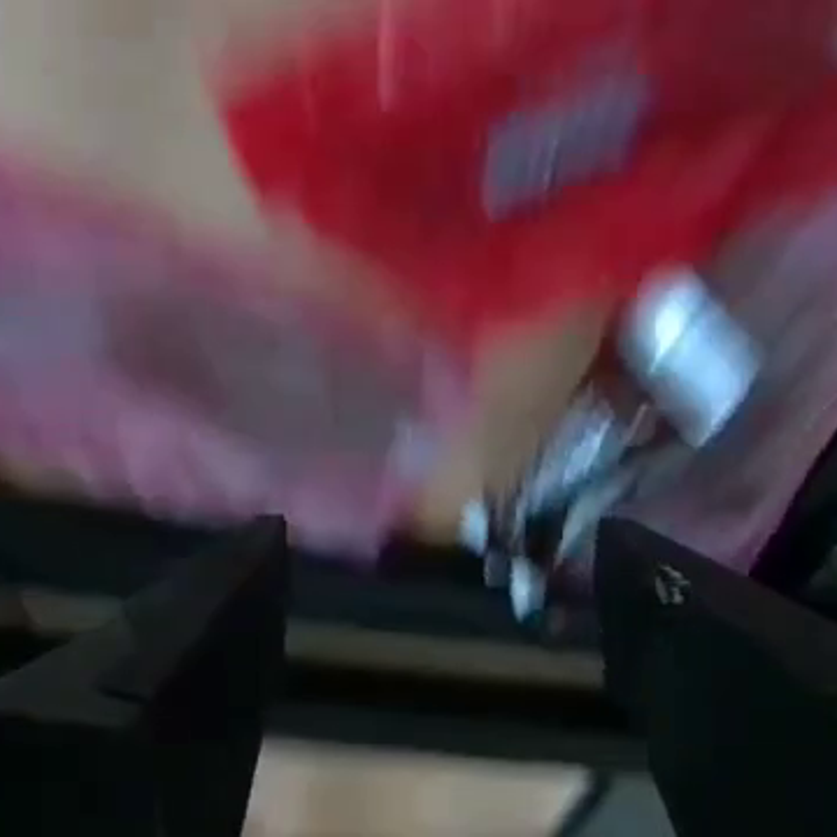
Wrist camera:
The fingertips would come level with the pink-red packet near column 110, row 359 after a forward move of 6 cm.
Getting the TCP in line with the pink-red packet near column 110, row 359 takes 7 cm to the left and 1 cm up.
